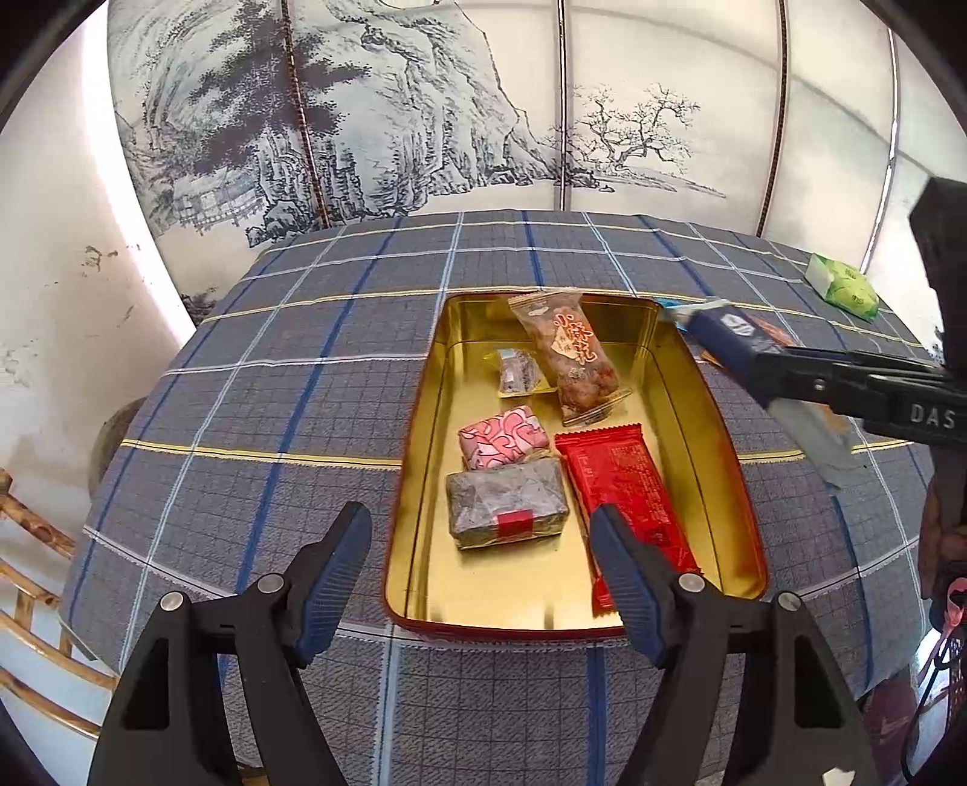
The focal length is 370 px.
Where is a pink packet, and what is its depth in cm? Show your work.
Location: (501, 444)
Edges: (462, 455), (541, 425)
Size in the image = sqrt((541 - 462)**2 + (455 - 425)**2) = 85 px
Actual size ~ 5.0 cm
Depth = focal length * actual size / size in the image = 370 * 5.0 / 85 = 21.8 cm
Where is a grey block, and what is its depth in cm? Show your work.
Location: (504, 505)
Edges: (449, 514), (565, 494)
Size in the image = sqrt((565 - 449)**2 + (514 - 494)**2) = 118 px
Actual size ~ 6.0 cm
Depth = focal length * actual size / size in the image = 370 * 6.0 / 118 = 18.8 cm
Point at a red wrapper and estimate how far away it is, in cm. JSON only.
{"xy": [622, 490], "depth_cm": 19.8}
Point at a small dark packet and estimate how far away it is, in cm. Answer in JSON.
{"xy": [517, 372], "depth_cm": 25.6}
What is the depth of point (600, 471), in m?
0.207
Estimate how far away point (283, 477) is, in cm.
23.1
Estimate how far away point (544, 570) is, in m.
0.184
